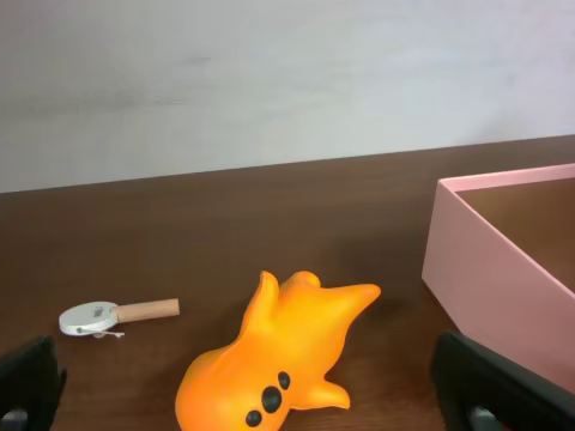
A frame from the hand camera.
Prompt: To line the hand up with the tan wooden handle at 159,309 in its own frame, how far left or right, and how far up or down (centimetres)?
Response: 7.9 left / 15.1 down

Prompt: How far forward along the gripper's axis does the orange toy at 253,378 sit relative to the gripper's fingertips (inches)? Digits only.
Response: 3.2

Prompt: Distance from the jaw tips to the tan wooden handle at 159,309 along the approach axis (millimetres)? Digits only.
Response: 199

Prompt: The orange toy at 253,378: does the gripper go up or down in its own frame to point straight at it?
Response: down

